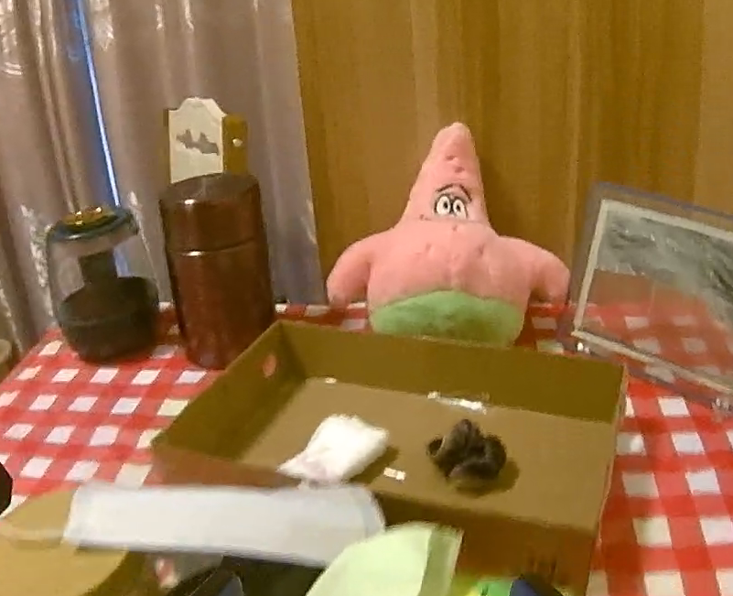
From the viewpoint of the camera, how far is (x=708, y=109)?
0.674 m

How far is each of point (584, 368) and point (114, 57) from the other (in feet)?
5.020

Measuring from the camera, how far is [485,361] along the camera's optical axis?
0.604m

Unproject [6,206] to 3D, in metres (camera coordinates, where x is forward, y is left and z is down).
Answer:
(1.882, 1.090, -0.320)

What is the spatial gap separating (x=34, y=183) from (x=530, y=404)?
1.702 metres

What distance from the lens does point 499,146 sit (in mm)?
740

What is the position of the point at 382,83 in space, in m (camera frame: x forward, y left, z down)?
(0.735, -0.017, -0.239)

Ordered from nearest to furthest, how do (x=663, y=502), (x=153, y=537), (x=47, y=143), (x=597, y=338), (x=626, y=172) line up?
(x=153, y=537)
(x=663, y=502)
(x=597, y=338)
(x=626, y=172)
(x=47, y=143)

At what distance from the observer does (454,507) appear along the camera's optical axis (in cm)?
40.6

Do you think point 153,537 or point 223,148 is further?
point 223,148

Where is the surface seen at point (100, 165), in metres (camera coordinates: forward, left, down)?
(1.770, 0.726, -0.387)

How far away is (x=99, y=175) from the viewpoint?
1776mm

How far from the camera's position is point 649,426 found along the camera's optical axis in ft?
1.880

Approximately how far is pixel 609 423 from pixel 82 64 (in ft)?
5.345

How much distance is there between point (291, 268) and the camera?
5.509 ft

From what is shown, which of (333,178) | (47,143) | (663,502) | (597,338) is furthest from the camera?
(47,143)

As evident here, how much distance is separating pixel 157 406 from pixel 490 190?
17.03 inches

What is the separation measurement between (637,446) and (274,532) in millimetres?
350

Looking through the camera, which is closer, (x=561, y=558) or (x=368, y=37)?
(x=561, y=558)

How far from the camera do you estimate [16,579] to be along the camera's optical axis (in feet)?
0.952

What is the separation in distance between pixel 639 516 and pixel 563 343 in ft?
0.852

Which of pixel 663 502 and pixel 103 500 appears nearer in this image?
pixel 103 500

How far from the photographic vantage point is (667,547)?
435 millimetres
